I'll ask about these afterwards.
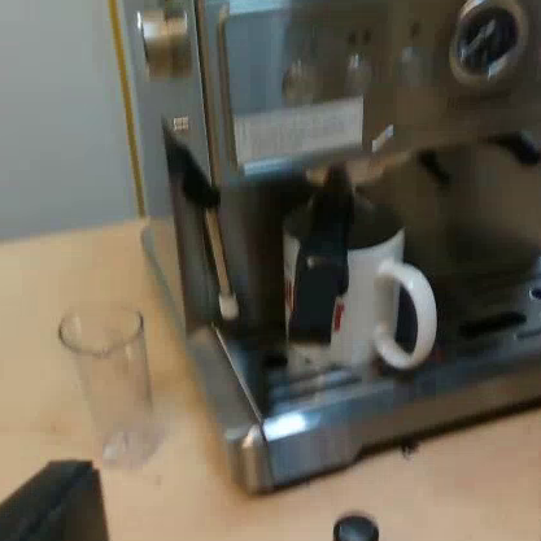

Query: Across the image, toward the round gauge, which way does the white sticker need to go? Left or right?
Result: right
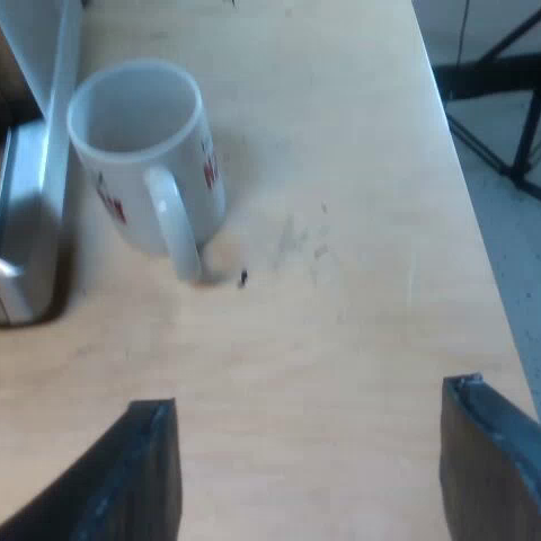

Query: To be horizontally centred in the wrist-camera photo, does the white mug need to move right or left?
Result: right
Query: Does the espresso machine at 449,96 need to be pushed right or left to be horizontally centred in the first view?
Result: left
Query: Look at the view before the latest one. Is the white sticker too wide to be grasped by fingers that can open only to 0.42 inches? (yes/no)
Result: yes
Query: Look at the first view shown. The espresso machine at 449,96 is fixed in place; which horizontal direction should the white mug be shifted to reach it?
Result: right
